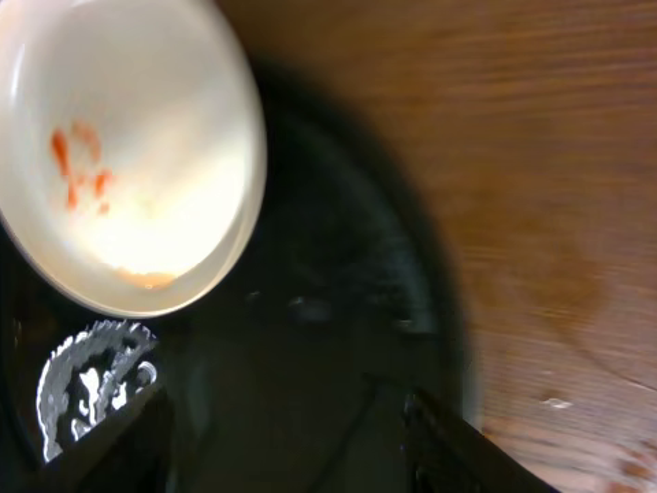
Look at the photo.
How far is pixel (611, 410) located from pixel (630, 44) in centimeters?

The distance is about 15.4 centimetres.

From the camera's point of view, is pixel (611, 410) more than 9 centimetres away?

Yep

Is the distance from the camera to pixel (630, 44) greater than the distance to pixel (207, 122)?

Nope

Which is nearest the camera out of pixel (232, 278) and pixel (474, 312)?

Pixel (474, 312) is nearer the lens.

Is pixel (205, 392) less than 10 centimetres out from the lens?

Nope

